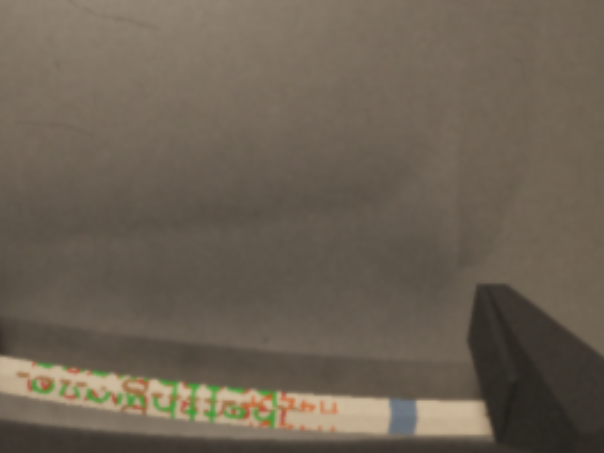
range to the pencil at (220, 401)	114 mm.
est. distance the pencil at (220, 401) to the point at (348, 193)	43 mm.
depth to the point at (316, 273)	117 mm.
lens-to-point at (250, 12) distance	107 mm.
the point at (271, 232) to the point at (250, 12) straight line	38 mm.
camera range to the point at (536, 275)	120 mm.
